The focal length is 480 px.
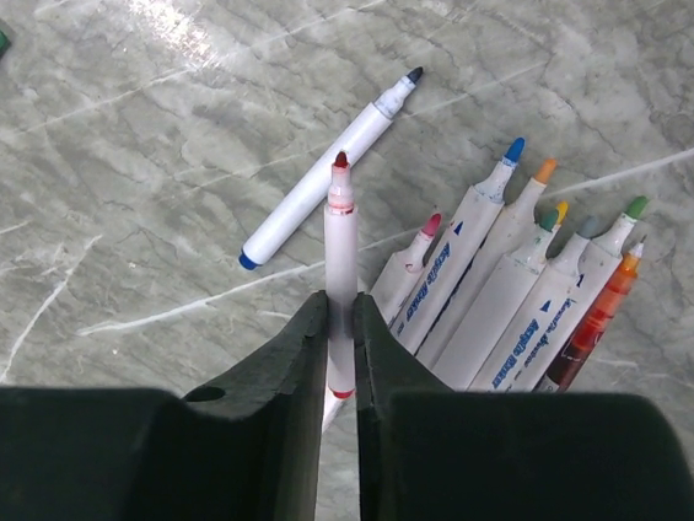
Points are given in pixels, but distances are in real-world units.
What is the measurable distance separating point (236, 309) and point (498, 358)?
10.0 centimetres

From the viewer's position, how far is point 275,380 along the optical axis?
0.277 ft

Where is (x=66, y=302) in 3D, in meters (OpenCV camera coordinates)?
(-0.110, 0.017, 0.192)

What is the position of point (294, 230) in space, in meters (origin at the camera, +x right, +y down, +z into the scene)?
(-0.018, -0.011, 0.168)

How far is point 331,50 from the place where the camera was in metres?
0.142

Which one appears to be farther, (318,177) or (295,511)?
(318,177)

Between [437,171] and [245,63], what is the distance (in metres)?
0.069

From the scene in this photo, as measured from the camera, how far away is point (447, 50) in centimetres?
14.0

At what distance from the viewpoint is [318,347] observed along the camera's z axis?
12.0 cm

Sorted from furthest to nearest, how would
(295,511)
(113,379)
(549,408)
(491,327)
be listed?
1. (113,379)
2. (491,327)
3. (295,511)
4. (549,408)

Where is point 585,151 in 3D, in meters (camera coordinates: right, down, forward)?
(0.077, -0.035, 0.152)

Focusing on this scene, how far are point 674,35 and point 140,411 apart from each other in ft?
0.545

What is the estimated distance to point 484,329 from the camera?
16.8 centimetres

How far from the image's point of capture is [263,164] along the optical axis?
0.160 m

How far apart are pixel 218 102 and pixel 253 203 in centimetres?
3.5

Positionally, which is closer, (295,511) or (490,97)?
(295,511)

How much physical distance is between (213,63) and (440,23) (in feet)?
0.226

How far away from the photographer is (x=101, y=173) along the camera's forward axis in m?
0.165

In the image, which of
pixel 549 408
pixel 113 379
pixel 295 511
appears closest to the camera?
pixel 549 408

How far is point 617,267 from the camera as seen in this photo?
163 mm

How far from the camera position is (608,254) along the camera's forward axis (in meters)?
0.158

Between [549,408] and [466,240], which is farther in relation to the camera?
[466,240]

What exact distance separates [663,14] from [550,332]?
10.5cm
